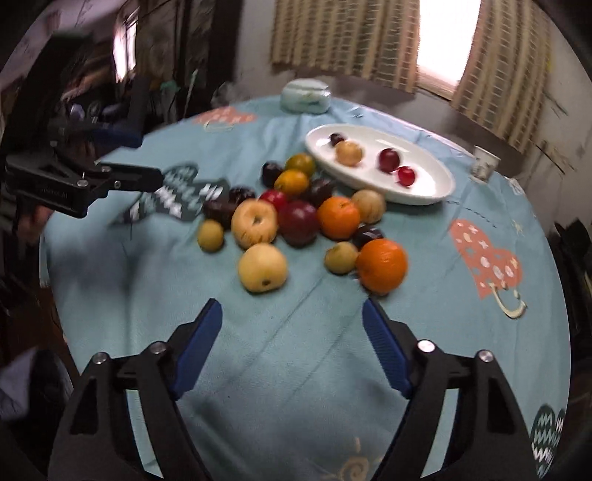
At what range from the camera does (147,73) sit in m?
1.56

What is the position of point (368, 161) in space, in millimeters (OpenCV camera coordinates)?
(127, -135, 353)

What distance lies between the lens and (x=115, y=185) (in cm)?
10.5

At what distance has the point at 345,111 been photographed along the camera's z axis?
0.59 meters

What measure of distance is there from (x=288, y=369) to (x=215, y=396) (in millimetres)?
54

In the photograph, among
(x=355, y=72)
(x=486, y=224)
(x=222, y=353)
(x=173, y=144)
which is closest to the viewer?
(x=222, y=353)

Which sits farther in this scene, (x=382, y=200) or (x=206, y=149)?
(x=206, y=149)

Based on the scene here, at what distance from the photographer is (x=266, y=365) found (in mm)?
138

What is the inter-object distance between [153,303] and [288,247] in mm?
133

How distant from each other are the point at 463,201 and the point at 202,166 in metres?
0.44

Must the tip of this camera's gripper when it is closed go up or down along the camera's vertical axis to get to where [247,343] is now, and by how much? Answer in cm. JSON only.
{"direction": "down", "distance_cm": 3.6}

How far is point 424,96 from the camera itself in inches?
32.58

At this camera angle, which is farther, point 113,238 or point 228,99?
point 228,99

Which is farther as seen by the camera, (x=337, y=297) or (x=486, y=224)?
(x=486, y=224)

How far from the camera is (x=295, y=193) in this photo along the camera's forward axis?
0.800 ft

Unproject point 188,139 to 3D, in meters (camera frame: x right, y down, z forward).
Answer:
(-0.201, -0.195, 0.369)

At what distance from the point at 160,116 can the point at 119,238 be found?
2.71 meters

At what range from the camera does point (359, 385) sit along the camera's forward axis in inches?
5.21

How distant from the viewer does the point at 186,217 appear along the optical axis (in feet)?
0.74

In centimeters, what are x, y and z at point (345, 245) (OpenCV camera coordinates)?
(4.5, 0.4, 19.2)

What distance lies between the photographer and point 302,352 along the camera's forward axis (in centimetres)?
14.8

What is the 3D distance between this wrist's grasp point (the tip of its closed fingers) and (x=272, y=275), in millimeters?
42

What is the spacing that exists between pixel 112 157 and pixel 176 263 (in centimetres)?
34.5

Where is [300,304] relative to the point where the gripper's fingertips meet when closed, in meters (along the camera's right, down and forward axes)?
(0.004, 0.013, 0.046)

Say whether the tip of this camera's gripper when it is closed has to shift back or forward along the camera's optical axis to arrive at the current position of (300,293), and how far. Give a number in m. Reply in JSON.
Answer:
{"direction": "forward", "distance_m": 0.053}

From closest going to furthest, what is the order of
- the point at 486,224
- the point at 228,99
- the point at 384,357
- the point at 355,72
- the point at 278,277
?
the point at 384,357 → the point at 278,277 → the point at 486,224 → the point at 355,72 → the point at 228,99

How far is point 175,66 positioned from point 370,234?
7.045 feet
